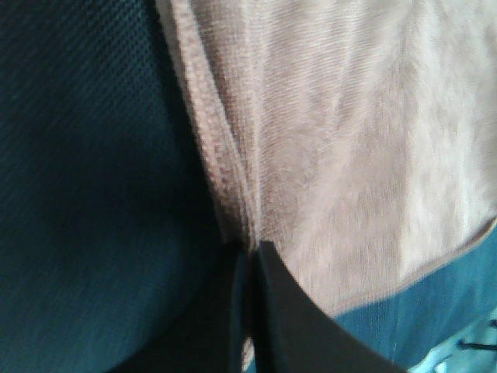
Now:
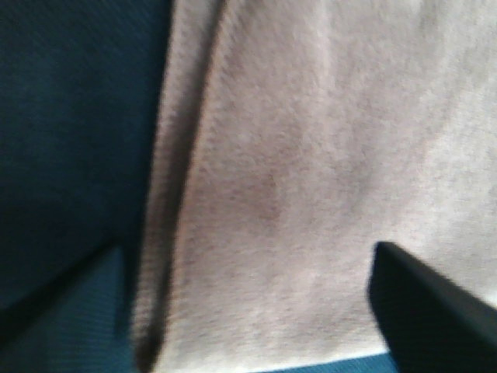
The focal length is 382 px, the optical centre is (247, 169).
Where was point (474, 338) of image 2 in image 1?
on the gripper
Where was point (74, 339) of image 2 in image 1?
on the gripper
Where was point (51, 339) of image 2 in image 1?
on the gripper
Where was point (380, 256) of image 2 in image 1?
on the gripper
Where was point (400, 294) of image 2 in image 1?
on the gripper
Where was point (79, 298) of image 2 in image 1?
on the gripper
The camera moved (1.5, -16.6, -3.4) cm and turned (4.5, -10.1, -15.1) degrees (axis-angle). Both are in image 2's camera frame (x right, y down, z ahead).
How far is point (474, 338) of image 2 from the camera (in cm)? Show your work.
Match in image 1: it moves with the camera, so can't triangulate
Depth ≈ 7.1 cm
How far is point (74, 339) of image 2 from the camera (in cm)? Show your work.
Match in image 1: it moves with the camera, so can't triangulate
Depth ≈ 8.8 cm
